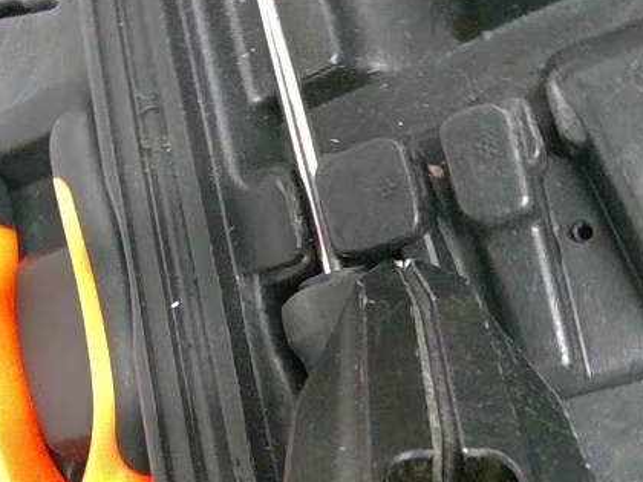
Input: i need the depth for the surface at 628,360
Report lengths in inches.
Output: ~3.3 in
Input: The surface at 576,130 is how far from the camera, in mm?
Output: ~86 mm
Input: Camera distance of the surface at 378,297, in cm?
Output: ~8.6 cm
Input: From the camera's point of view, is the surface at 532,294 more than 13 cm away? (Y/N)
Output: N
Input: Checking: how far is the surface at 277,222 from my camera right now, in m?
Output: ~0.103 m
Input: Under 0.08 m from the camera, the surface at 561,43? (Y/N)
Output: N
